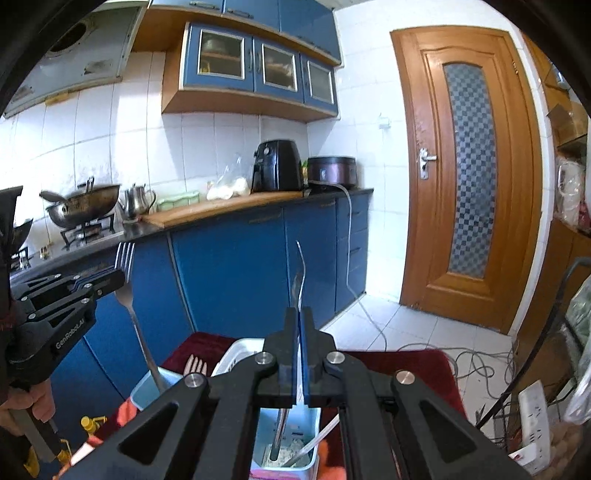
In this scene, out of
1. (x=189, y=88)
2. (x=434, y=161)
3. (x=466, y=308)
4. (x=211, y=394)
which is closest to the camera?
(x=211, y=394)

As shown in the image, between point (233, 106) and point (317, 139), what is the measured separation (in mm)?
757

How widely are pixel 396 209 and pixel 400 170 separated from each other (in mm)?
256

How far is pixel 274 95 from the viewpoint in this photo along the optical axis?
3.136ft

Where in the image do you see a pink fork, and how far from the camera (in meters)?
(195,365), 0.384 meters

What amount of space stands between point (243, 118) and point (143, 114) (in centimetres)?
62.1

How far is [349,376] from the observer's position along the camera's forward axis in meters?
0.07

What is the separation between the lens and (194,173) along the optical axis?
1065mm

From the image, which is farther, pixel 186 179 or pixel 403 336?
pixel 403 336

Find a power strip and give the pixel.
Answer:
[532, 421]

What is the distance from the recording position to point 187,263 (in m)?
0.66

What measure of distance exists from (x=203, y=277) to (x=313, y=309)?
2.262 feet

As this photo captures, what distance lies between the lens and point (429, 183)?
108.8cm

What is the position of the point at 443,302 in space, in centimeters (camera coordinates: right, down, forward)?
(94.7, 29.9, 121.3)

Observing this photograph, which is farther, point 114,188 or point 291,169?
point 291,169

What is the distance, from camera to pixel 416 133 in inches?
40.82

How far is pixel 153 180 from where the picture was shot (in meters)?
0.91

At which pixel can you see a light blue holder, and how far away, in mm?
[147,387], 184 mm

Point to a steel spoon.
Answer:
(299, 286)

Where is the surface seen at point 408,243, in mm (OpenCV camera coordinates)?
(701, -83, 1293)

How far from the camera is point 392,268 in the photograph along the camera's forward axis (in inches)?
57.96
